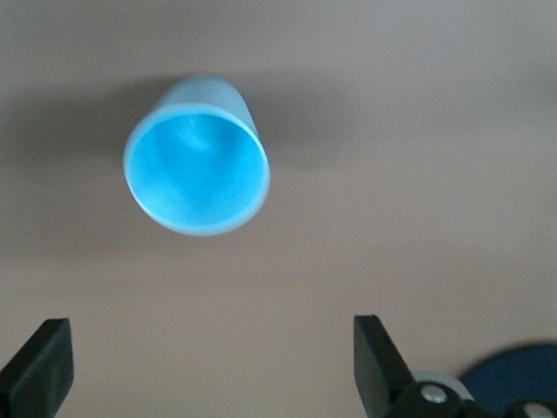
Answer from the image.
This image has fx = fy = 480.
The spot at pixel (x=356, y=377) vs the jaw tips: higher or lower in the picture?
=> The spot at pixel (x=356, y=377) is lower in the picture.
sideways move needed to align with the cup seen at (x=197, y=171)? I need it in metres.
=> To line the gripper up with the cup seen at (x=197, y=171), it needs to move 0.020 metres left.
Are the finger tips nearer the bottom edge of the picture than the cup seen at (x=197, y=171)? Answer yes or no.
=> Yes.
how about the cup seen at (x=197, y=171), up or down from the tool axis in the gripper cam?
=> For the fingers to point right at the cup seen at (x=197, y=171), the wrist-cam view says move up.
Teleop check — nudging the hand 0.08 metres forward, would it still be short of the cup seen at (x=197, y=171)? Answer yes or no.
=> Yes.
